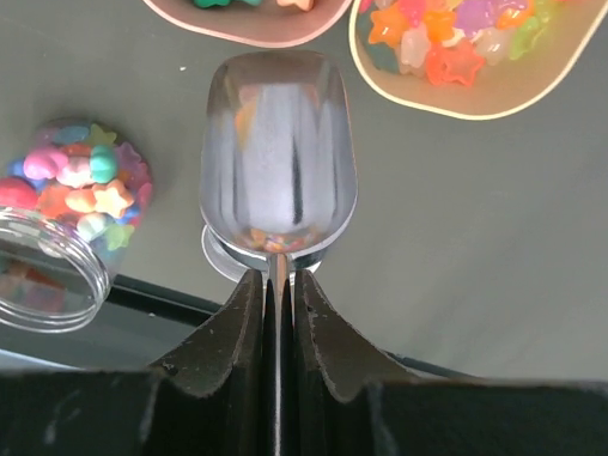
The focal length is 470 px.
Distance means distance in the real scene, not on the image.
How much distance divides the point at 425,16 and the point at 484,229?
0.547 feet

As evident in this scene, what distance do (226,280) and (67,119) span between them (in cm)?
16.9

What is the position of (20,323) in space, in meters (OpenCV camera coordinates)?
(-0.169, 0.057, 0.276)

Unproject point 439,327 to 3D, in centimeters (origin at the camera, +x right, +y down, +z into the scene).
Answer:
(11.8, 8.6, 41.3)

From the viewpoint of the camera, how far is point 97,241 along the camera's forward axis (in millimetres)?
285

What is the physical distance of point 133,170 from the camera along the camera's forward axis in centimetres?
29.3

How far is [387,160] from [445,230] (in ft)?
0.248

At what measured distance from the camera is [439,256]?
0.354m

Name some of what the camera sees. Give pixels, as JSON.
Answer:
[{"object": "metal scoop", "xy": [277, 151]}, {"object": "clear jar", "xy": [19, 275]}]

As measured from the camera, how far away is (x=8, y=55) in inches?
10.18

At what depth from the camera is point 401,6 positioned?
0.714ft

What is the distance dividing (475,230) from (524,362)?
186 mm

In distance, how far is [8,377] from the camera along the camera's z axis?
0.109 ft

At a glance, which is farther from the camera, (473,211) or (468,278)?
(468,278)

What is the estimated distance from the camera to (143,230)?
0.348 meters

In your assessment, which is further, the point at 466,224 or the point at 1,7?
the point at 466,224

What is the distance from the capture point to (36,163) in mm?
256

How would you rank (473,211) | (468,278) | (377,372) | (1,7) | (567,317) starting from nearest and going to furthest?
1. (377,372)
2. (1,7)
3. (473,211)
4. (468,278)
5. (567,317)
